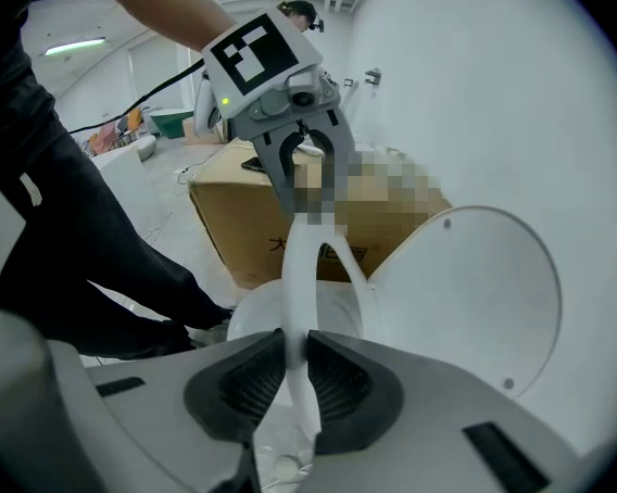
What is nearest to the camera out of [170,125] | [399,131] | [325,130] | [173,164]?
[325,130]

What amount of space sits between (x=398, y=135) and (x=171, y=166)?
2569 millimetres

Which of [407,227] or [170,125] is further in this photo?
[170,125]

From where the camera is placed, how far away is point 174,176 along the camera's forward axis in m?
1.53

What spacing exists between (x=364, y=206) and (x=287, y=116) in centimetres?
31.0

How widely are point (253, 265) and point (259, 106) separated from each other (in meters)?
0.58

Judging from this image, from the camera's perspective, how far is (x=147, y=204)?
3.993 ft

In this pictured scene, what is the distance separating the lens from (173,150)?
2.07m

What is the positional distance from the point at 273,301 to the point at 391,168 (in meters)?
0.58

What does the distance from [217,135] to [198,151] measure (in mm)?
439

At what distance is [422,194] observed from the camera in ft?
1.45

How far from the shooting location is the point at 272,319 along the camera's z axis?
43.6cm

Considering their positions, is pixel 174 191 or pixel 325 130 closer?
pixel 325 130

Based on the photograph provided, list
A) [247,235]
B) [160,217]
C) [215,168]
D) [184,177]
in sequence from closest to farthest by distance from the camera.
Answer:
[215,168] → [247,235] → [160,217] → [184,177]

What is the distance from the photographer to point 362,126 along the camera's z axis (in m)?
1.07

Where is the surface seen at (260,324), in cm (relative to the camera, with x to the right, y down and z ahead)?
(-13.4, 21.8, 41.8)

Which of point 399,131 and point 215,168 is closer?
point 215,168

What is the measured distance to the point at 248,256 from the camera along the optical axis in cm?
59.0

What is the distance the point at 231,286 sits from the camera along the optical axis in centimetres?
85.7

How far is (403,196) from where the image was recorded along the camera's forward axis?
0.41m

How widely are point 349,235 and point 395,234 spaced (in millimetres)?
138

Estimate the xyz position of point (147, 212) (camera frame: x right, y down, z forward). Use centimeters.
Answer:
(-153.5, -35.1, 115.3)

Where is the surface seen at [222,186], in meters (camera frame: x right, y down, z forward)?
(-0.211, -0.151, 0.363)
